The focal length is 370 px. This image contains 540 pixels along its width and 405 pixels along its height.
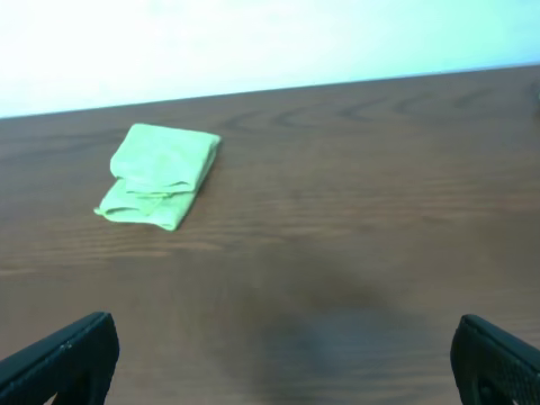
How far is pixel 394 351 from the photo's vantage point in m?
0.334

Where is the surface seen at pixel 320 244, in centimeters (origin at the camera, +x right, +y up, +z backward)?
(5.8, -4.9, -42.5)

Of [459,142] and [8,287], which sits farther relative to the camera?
[459,142]

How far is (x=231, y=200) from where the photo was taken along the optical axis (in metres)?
0.483

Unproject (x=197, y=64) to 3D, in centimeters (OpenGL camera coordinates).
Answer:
(-12.9, 24.5, -65.2)

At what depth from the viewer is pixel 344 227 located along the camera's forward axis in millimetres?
439

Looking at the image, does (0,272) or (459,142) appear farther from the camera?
(459,142)

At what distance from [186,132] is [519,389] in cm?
50.9

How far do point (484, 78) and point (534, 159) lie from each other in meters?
0.224

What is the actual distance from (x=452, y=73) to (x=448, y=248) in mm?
413

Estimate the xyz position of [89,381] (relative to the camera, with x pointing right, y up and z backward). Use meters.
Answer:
(-0.042, -0.041, -0.085)

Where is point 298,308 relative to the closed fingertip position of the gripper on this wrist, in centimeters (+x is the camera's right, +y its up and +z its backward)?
(2.7, -7.5, -27.7)

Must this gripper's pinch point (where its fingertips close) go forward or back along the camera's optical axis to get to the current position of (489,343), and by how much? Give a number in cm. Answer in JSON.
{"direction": "back", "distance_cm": 1.8}

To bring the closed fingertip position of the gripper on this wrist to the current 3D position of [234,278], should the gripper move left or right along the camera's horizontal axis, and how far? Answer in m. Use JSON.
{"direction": "left", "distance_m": 0.041}

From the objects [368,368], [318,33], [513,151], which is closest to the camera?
[368,368]

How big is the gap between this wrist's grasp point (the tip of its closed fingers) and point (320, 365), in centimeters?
26.7

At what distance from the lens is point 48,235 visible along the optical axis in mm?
469

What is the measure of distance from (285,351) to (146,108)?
1.627ft

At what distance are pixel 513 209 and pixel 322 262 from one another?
0.250 meters

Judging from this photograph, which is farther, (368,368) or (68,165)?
(68,165)

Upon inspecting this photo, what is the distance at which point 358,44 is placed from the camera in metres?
0.647

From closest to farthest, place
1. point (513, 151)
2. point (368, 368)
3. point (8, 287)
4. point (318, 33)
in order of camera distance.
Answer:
point (368, 368) → point (8, 287) → point (513, 151) → point (318, 33)

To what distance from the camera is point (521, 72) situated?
0.651m

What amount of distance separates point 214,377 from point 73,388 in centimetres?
27.7

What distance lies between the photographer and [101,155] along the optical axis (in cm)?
57.2

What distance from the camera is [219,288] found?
0.395m

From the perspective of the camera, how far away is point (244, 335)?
35.8cm
